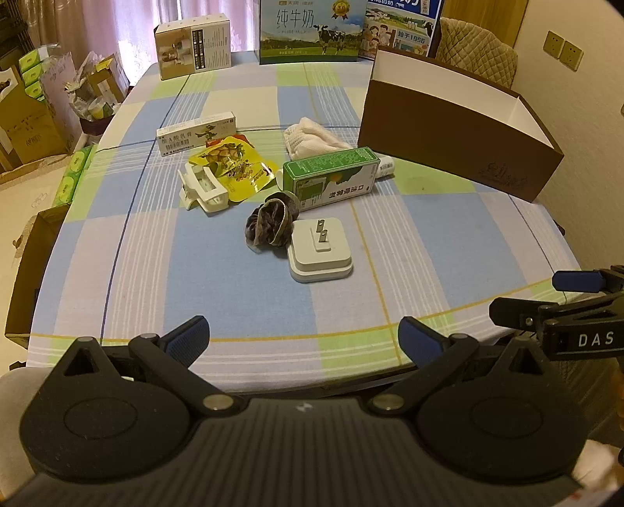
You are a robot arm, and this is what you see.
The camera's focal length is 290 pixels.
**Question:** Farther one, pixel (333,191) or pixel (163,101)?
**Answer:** pixel (163,101)

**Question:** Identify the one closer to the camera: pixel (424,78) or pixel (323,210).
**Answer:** pixel (323,210)

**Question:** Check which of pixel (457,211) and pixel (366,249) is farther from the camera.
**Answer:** pixel (457,211)

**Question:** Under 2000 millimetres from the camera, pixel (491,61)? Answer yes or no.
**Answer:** yes

